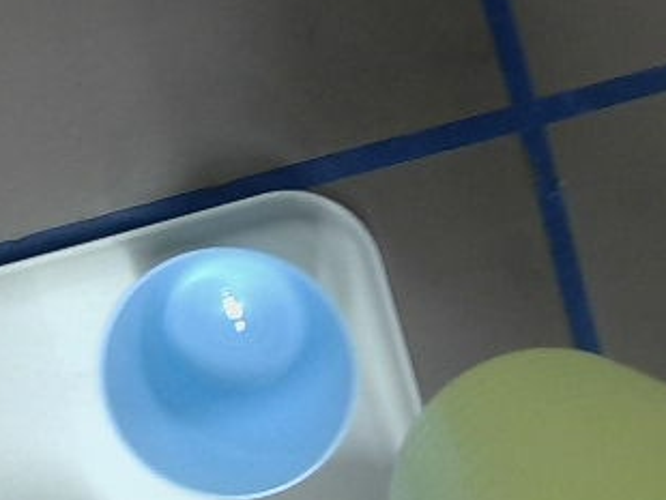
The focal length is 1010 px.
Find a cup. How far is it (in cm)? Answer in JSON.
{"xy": [228, 363], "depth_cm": 35.5}
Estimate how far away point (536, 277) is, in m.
0.39
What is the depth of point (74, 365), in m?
0.38
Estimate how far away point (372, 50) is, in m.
0.37
